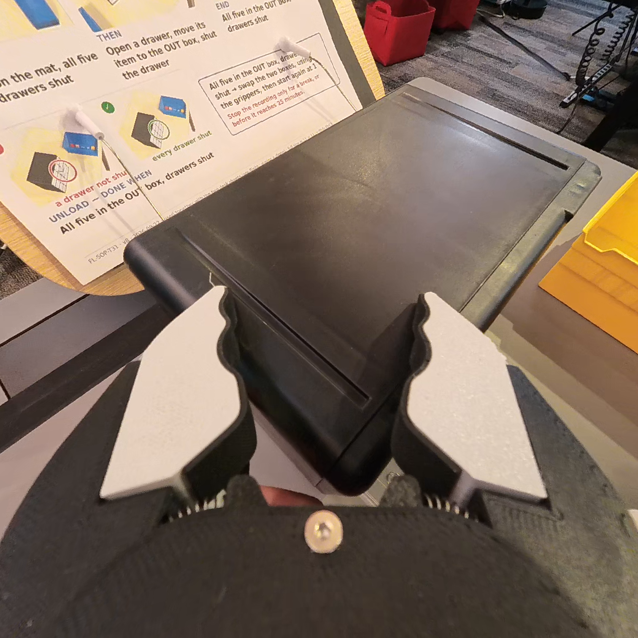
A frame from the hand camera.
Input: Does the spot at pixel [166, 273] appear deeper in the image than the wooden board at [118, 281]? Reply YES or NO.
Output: NO
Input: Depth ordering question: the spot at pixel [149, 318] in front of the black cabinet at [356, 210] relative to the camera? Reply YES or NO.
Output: NO
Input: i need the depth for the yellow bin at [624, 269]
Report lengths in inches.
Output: Approx. 13 inches
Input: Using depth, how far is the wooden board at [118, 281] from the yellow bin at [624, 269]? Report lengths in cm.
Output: Approx. 47 centimetres
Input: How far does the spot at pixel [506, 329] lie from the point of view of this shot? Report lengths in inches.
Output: Approx. 15 inches
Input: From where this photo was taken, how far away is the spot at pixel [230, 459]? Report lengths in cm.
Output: Approx. 7 centimetres
